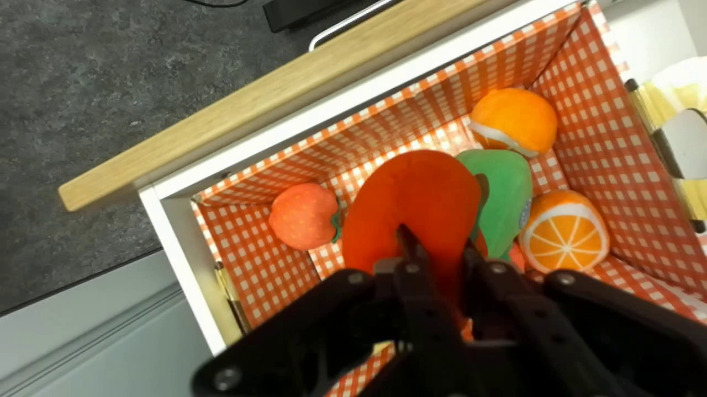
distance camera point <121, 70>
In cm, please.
~124.1 centimetres
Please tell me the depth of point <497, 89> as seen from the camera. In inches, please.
~10.4 inches
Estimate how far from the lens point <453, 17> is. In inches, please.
~7.5 inches
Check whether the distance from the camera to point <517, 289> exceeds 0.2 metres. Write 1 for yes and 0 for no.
0
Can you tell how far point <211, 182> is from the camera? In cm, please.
~27.9 centimetres
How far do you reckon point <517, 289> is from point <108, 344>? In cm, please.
~34.8 centimetres
